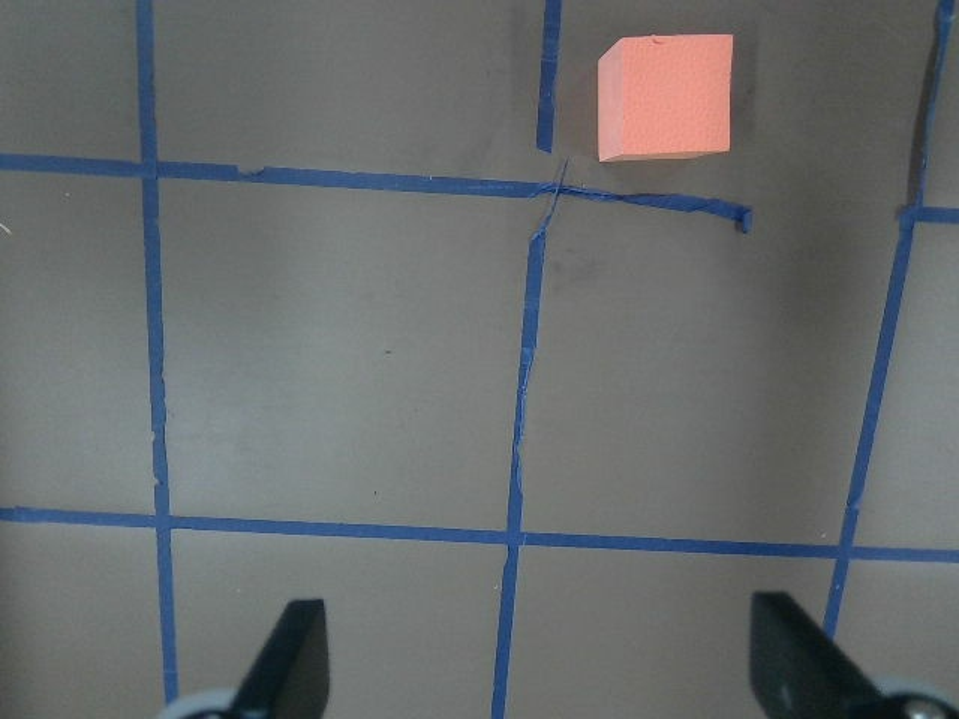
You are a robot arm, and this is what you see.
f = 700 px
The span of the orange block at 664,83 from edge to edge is 7.6 centimetres.
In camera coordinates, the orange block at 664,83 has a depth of 36.5 centimetres.
